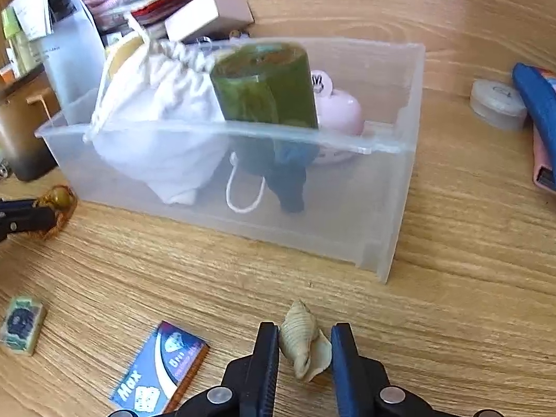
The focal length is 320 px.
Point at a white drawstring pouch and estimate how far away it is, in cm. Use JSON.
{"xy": [162, 82], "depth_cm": 12.8}
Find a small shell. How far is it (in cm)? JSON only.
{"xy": [304, 344], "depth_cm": 11.7}
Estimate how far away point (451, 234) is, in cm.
17.1
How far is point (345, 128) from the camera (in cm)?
19.3
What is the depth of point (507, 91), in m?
0.246
